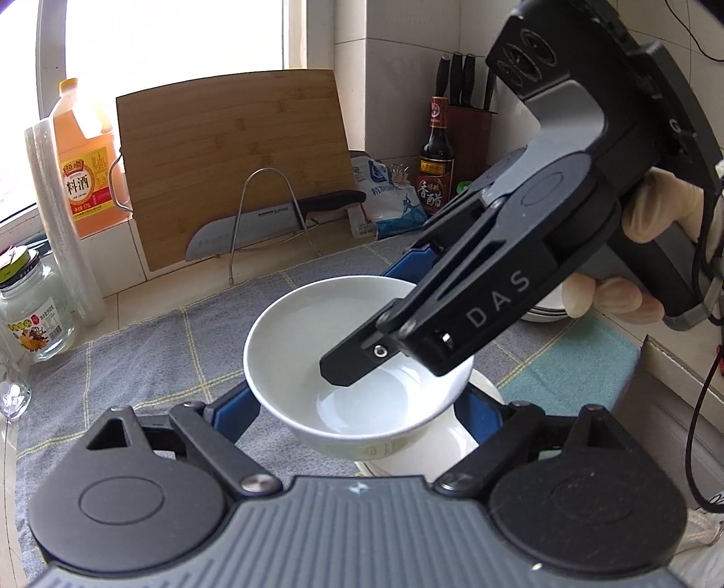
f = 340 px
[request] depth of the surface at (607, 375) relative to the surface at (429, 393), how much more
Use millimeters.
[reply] 165
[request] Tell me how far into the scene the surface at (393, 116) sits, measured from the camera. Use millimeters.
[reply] 597
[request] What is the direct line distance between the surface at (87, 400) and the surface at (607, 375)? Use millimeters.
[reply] 614
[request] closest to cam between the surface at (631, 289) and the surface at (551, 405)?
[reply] surface at (631, 289)
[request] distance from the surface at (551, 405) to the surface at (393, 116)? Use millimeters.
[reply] 581
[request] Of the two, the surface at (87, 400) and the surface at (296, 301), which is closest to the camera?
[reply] surface at (296, 301)
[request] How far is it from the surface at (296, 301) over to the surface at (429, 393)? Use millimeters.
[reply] 86
